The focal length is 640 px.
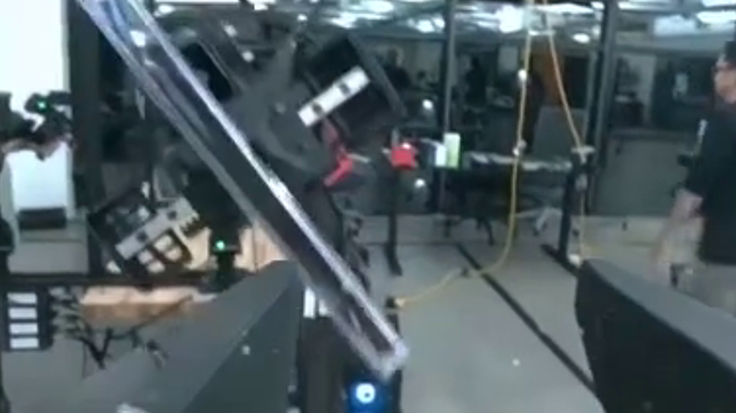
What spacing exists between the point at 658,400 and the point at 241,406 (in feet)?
0.17

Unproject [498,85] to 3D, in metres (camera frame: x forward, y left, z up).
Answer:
(5.236, -1.086, 1.014)

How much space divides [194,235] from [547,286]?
4461 mm

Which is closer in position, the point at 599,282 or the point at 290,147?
the point at 599,282

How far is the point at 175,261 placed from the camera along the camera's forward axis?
366mm

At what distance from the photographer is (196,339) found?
7.6 centimetres

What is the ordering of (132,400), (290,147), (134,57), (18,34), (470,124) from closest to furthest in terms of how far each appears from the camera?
(132,400) → (134,57) → (290,147) → (18,34) → (470,124)

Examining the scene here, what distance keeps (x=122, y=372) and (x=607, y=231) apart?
19.869ft

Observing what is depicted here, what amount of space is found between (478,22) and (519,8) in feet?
1.17

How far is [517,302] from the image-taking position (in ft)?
13.90

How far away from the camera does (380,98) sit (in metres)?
0.38

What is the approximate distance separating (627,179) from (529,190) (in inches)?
37.02

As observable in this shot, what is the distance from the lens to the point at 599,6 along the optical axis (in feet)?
16.87

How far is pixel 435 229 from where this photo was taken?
5.70 metres

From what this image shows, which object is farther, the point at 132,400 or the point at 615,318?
the point at 615,318

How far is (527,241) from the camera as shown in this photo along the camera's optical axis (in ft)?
18.54

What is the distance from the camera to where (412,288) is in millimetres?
4419

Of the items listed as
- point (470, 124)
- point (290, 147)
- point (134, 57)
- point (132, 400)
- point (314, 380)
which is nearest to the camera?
point (132, 400)

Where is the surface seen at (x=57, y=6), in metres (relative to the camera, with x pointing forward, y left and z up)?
(3.950, 1.918, 1.239)

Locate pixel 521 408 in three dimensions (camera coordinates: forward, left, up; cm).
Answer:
(291.6, -70.6, -92.1)

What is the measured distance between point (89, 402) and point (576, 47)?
5606mm

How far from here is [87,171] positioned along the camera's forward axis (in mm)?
2444

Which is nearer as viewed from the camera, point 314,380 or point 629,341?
point 629,341
